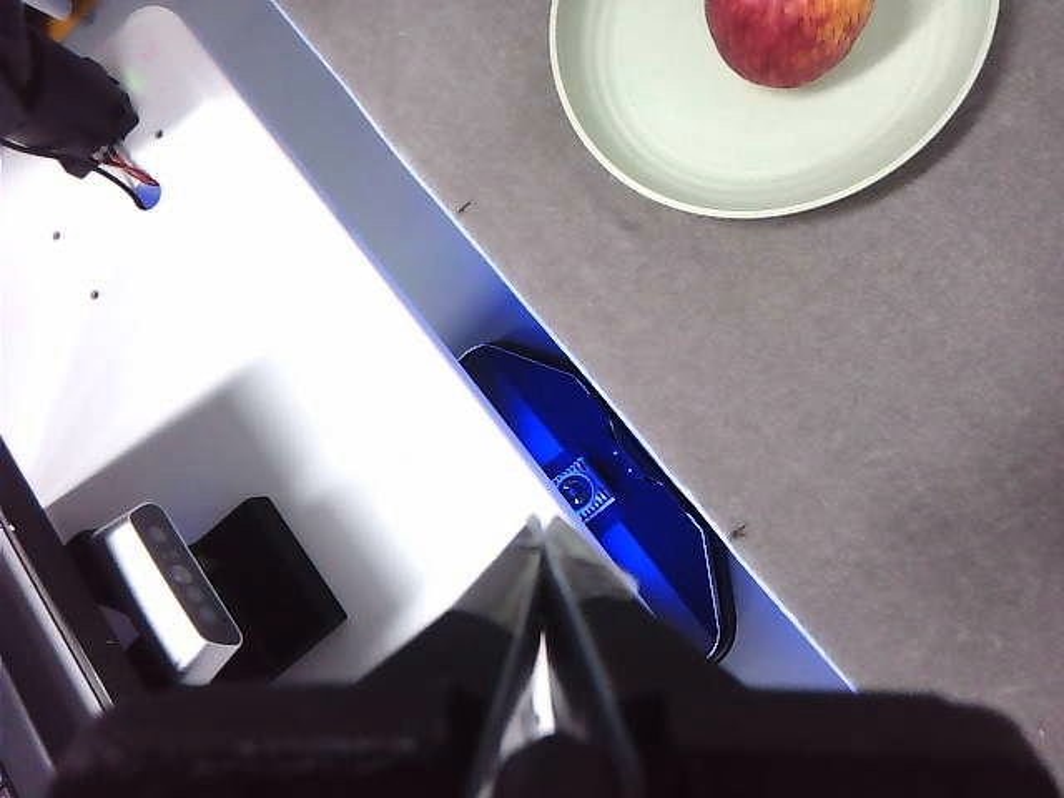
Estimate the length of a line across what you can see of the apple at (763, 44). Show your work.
True size ≈ 5.9 cm
Edge pixels: (715, 44), (853, 44)
Apparent size = 853 - 715 = 138 px
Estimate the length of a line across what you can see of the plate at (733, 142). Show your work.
True size ≈ 17.9 cm
Edge pixels: (566, 108), (955, 108)
Apparent size = 955 - 566 = 389 px
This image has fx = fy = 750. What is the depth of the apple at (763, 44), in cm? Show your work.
Distance = focal length · true size / apparent size = 750 · 5.9 / 138 = 32.1 cm
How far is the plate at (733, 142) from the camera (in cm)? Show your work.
Distance = focal length · true size / apparent size = 750 · 17.9 / 389 = 34.5 cm
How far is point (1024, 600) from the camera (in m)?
0.321
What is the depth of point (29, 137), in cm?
40.4
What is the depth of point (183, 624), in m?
0.283
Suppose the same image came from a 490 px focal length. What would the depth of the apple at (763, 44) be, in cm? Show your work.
Distance = focal length · true size / apparent size = 490 · 5.9 / 138 = 20.9 cm
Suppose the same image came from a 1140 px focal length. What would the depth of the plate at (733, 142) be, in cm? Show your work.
Distance = focal length · true size / apparent size = 1140 · 17.9 / 389 = 52.5 cm
